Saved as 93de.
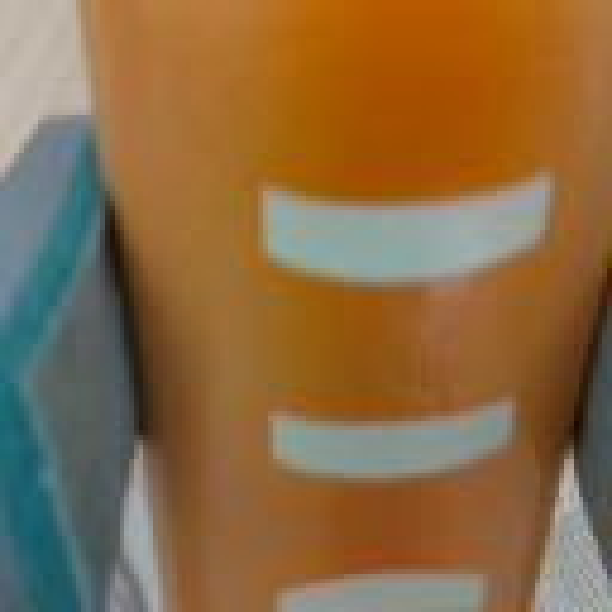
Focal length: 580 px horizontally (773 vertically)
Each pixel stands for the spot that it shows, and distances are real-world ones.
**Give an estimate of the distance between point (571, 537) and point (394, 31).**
0.148 m

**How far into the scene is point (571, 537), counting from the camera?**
0.162 m

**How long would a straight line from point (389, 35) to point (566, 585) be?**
0.156 m

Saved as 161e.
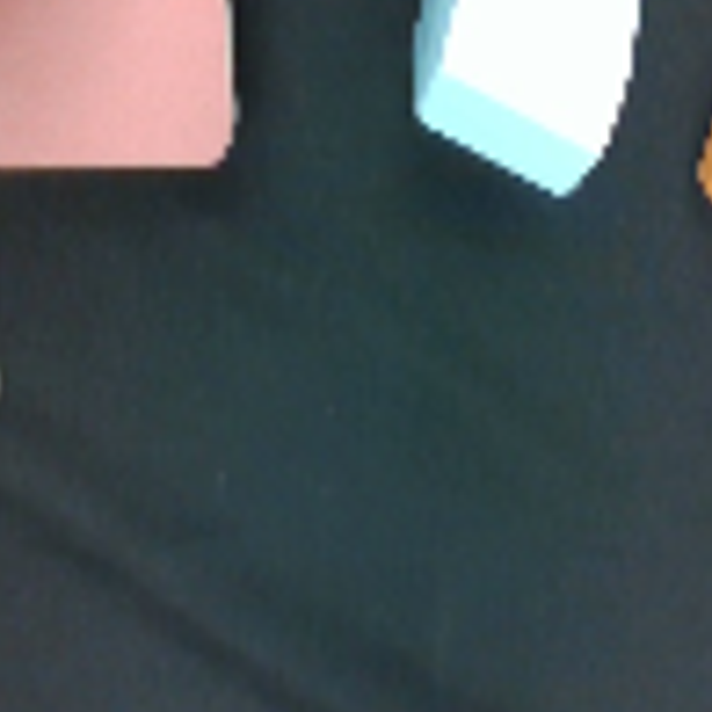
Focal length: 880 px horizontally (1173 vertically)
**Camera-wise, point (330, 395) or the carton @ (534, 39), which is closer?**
the carton @ (534, 39)

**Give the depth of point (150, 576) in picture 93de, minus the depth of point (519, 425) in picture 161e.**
-0.182 m

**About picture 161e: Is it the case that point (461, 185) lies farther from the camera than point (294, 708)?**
nope

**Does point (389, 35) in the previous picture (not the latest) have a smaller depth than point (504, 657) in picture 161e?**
yep

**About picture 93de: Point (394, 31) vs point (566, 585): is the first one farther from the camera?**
nope

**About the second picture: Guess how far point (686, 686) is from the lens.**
0.390 m

